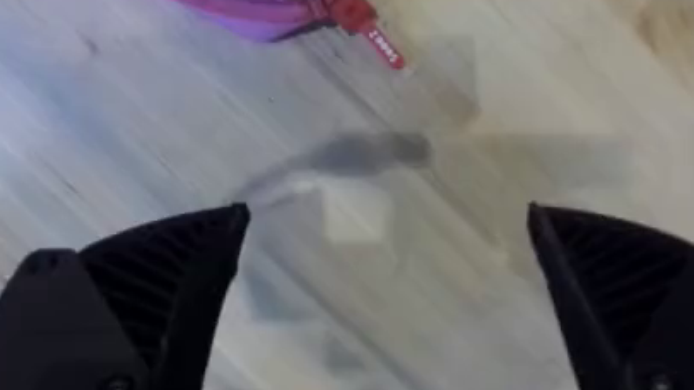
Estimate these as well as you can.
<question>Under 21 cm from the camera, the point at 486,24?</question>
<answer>No</answer>
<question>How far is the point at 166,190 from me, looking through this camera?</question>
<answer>34.4 cm</answer>
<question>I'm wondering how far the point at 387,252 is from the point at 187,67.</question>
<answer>14.7 cm</answer>
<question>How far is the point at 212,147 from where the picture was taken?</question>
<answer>34.0 cm</answer>
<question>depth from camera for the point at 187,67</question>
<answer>33.5 cm</answer>
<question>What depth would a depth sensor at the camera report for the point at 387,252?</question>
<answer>34.7 cm</answer>
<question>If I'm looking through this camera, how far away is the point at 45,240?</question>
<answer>34.8 cm</answer>
